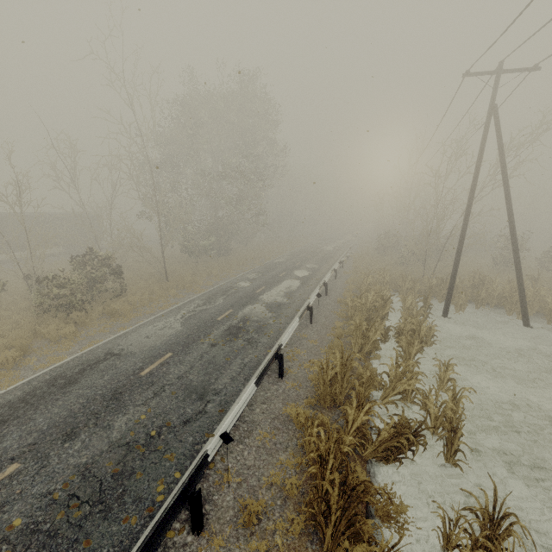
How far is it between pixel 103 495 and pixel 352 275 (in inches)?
868

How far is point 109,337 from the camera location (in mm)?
12633

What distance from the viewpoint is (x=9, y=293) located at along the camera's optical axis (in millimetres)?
19156

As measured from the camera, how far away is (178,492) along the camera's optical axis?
4.76 meters

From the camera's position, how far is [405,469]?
270 inches

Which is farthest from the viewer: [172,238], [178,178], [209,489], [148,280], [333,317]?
[172,238]

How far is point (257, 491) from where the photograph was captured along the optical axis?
5770 mm

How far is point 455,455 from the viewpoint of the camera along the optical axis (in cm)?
676

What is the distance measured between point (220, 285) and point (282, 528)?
1676cm

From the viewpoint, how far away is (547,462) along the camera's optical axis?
704 cm

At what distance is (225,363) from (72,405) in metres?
4.59

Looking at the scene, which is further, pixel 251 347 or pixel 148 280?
pixel 148 280

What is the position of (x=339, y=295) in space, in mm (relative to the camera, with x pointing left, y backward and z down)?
(-4368, -19016, 1337)

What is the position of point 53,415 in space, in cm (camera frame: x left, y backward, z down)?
(607, -752, 380)

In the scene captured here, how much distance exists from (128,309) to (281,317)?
337 inches

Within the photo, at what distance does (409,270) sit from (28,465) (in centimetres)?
2721

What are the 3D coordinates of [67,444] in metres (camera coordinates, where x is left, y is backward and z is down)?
(4.96, -6.57, 4.01)

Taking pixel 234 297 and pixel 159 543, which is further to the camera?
pixel 234 297

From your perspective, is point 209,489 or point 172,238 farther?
point 172,238

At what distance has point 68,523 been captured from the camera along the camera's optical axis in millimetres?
4961

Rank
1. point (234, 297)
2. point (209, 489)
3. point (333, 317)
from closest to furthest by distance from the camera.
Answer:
point (209, 489)
point (333, 317)
point (234, 297)

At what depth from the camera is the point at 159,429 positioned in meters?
7.07

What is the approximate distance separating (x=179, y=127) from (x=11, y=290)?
690 inches
